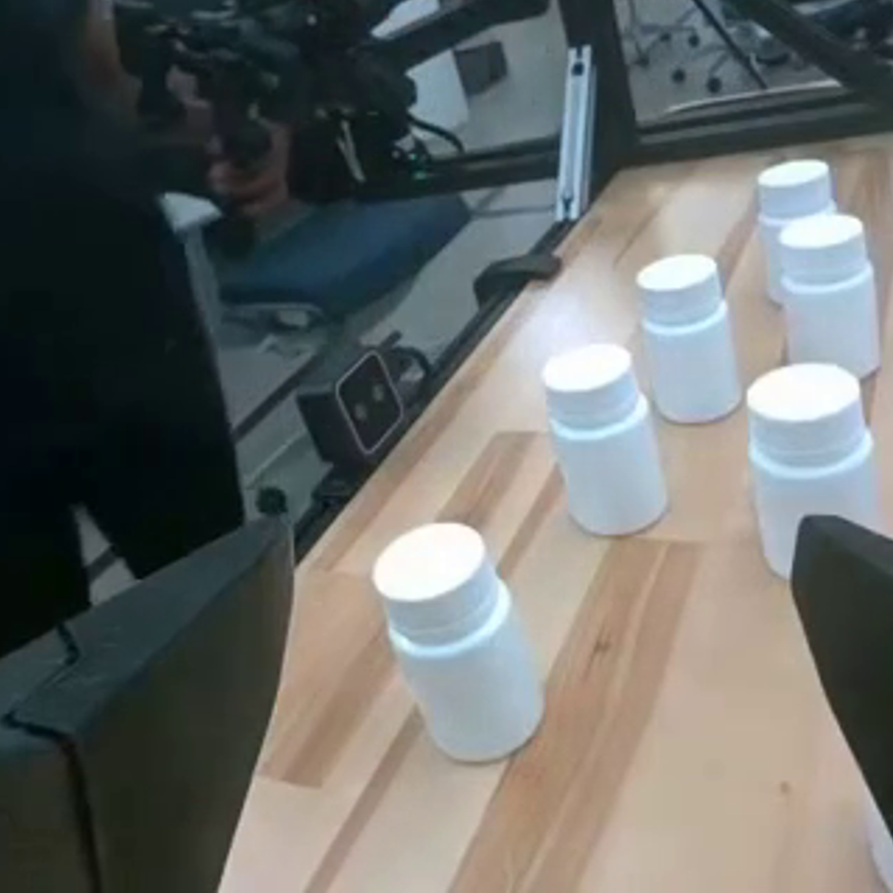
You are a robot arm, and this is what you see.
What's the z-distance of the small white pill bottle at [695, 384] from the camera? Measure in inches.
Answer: 16.3 in.
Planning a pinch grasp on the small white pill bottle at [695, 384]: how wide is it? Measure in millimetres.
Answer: 37 mm.
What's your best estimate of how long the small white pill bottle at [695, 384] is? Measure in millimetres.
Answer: 77 mm.
